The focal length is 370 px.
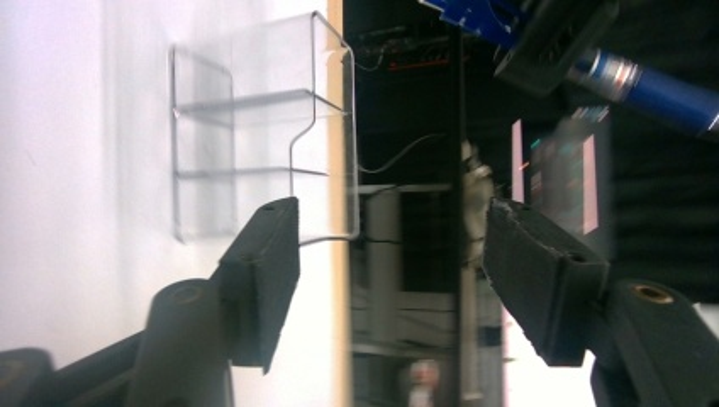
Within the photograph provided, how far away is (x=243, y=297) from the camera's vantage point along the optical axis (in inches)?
2.87

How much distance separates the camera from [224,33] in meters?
0.293

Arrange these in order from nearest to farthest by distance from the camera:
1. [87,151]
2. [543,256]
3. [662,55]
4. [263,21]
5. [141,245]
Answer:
[543,256]
[87,151]
[141,245]
[263,21]
[662,55]

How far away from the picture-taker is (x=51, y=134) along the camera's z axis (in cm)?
17.2

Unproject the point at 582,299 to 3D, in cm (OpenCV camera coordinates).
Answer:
(4.2, 1.8, 6.8)

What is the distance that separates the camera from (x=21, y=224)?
0.158 meters

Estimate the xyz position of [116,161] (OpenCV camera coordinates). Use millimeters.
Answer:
(-132, -22, 200)

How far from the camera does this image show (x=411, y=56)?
184.6 centimetres

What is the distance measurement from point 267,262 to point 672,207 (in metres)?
2.098

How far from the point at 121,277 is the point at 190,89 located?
13.2 cm

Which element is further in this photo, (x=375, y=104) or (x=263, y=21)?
(x=375, y=104)

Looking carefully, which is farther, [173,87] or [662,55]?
[662,55]

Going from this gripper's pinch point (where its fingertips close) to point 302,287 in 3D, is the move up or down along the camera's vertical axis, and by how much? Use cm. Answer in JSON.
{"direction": "down", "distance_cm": 7.9}

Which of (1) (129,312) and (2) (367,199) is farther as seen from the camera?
(2) (367,199)

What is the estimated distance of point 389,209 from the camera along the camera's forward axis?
176.8 centimetres

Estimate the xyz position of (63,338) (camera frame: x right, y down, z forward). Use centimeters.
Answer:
(-13.7, 6.3, 16.9)

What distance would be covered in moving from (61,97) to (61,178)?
4.0 centimetres

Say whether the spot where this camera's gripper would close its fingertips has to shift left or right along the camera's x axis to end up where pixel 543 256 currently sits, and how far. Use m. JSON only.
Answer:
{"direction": "right", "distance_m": 0.028}

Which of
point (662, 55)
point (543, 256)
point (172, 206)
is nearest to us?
point (543, 256)

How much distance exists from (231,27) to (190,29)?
50 mm

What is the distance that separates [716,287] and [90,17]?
7.416 feet

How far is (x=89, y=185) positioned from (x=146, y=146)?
0.139ft

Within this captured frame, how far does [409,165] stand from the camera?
6.192 feet

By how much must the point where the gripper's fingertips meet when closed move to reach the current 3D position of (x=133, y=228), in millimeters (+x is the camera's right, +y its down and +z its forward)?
(-136, 8, 94)

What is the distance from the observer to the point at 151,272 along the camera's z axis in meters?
0.215

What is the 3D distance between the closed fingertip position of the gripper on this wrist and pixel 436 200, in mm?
1669

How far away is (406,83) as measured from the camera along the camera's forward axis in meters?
1.877
